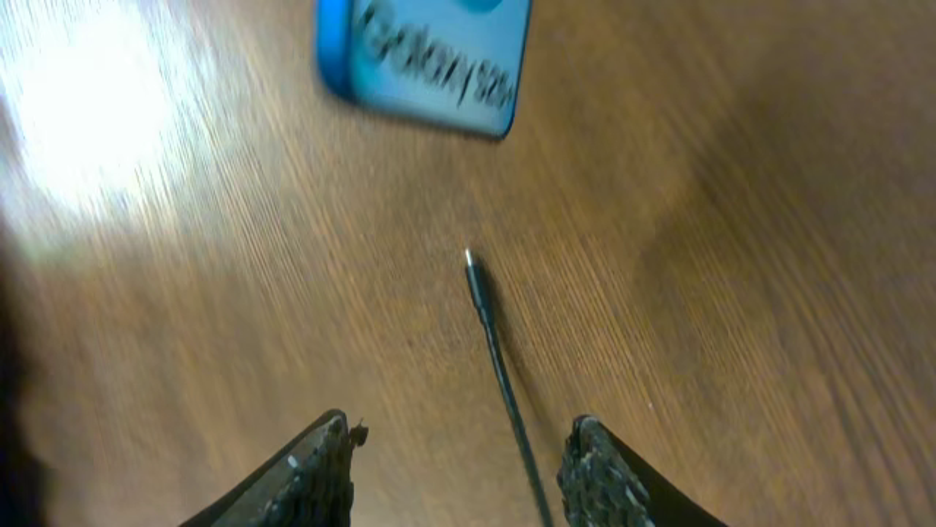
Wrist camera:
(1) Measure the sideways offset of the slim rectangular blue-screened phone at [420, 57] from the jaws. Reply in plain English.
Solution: It's 0.3 inches to the left.
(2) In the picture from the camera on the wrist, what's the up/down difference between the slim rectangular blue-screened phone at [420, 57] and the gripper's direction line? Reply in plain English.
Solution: Jog 2.7 inches up.
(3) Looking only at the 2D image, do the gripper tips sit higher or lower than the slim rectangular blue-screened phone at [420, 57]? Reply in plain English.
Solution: The gripper tips are lower in the 2D image.
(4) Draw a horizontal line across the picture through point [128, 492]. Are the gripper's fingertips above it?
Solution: Yes.
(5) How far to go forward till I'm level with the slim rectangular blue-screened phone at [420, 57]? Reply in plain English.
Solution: The slim rectangular blue-screened phone at [420, 57] is 1.2 inches ahead.
